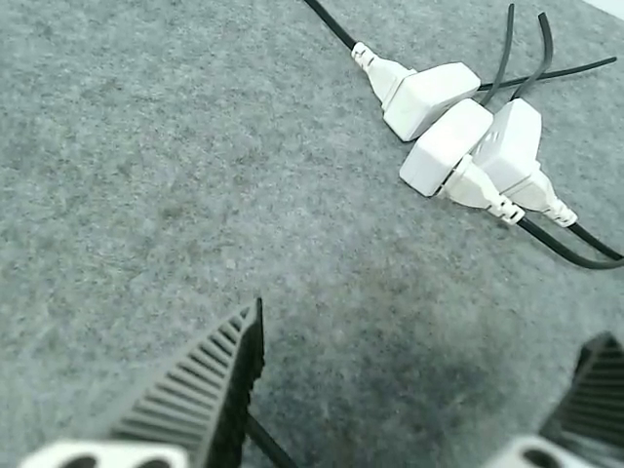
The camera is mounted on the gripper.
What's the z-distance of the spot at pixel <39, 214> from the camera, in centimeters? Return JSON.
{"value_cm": 14.2}

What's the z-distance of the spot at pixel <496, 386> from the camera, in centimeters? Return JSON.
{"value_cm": 16.3}

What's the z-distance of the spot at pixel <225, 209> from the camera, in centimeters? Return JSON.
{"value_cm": 15.8}

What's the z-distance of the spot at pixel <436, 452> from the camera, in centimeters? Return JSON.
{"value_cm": 15.1}

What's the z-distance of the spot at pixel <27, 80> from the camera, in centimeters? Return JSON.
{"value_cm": 15.6}

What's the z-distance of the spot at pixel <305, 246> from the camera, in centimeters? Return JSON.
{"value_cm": 16.1}

